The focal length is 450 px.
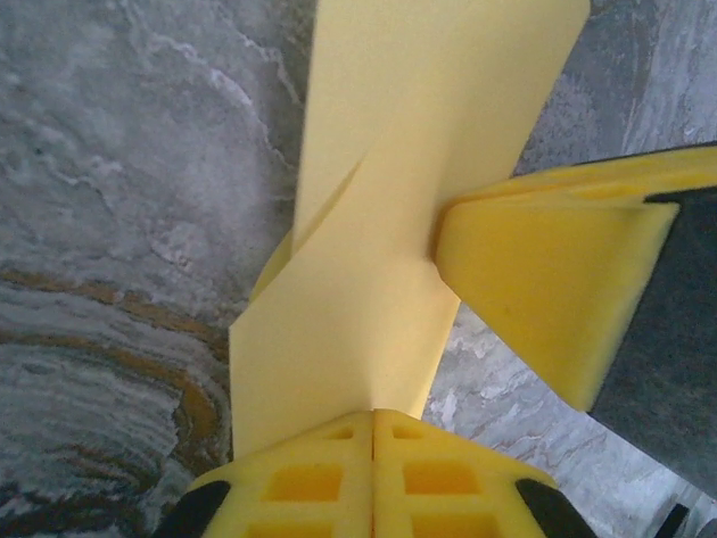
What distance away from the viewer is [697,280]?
6.0 centimetres

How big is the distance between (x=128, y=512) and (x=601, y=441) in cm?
21.0

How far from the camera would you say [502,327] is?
0.262ft

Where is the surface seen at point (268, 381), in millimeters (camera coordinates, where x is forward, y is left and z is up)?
(72, 15, -18)

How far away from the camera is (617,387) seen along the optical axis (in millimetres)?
68

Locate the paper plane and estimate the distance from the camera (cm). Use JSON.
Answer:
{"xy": [359, 267], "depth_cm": 7.9}

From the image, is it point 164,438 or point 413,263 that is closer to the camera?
point 164,438

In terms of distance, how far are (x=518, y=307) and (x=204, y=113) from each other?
2.28 inches

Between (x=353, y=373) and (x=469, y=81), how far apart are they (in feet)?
0.20

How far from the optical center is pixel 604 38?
0.392 feet

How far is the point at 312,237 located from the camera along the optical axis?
0.236 ft

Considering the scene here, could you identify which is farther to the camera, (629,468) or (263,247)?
(629,468)

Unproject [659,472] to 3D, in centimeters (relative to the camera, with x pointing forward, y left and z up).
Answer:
(31.4, -21.6, -14.6)

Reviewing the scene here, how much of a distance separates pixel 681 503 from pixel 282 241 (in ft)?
1.68

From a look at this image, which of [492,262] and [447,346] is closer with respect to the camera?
[492,262]

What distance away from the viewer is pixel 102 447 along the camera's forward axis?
61 millimetres

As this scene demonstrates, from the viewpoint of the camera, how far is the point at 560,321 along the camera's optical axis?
71 mm

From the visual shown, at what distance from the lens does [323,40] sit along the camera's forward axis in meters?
0.07
